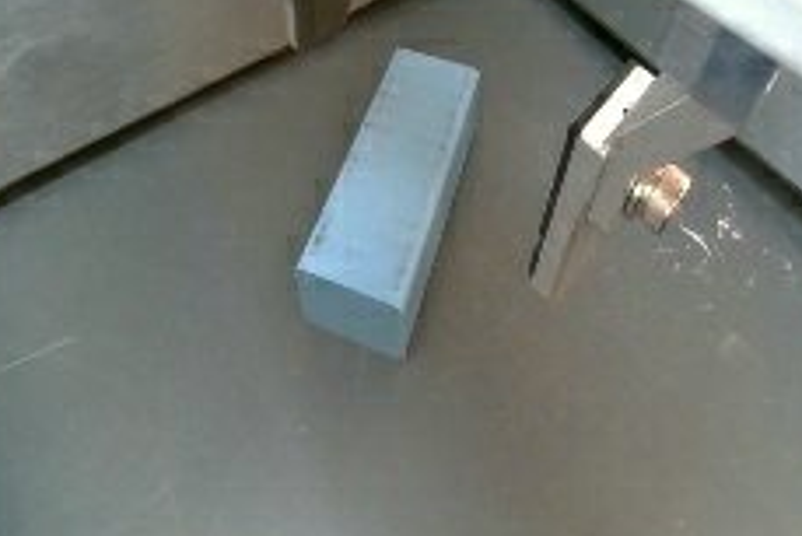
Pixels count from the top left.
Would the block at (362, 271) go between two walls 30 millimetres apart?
no

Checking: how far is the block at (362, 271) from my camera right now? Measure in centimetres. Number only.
18.7

